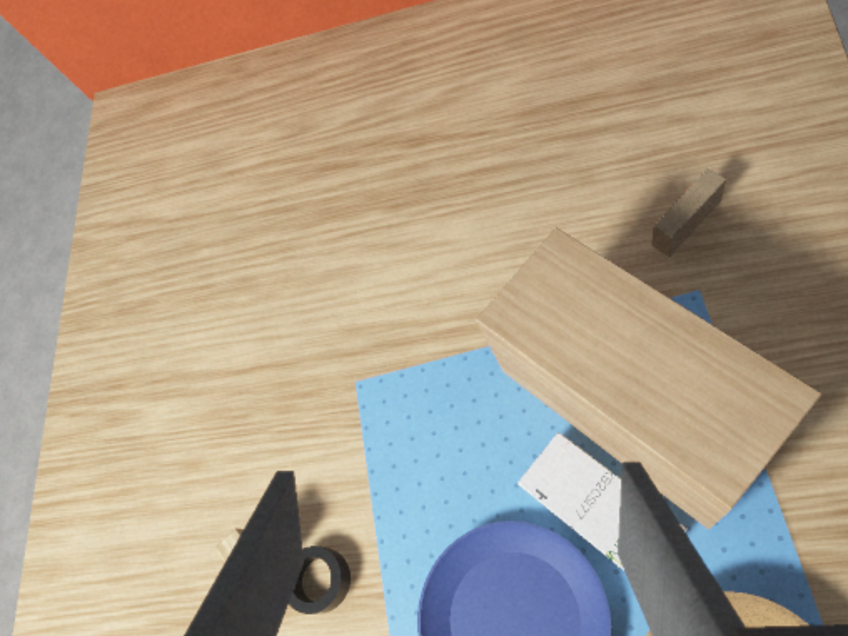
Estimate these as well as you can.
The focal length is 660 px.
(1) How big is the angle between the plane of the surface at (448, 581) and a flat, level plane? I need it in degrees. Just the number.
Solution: 33
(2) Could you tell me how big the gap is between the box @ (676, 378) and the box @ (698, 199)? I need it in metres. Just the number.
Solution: 0.072
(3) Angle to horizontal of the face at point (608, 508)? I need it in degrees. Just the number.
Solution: 0
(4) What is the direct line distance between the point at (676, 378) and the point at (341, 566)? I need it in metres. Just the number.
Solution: 0.276
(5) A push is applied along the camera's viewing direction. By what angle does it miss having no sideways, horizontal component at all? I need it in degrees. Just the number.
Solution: 29
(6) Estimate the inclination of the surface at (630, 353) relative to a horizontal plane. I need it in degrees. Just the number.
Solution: 0
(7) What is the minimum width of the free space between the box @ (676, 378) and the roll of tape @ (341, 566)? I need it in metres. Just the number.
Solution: 0.188
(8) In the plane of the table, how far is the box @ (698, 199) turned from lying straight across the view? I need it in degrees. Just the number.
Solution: 45
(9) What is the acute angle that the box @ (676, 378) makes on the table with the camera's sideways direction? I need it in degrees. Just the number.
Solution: 43
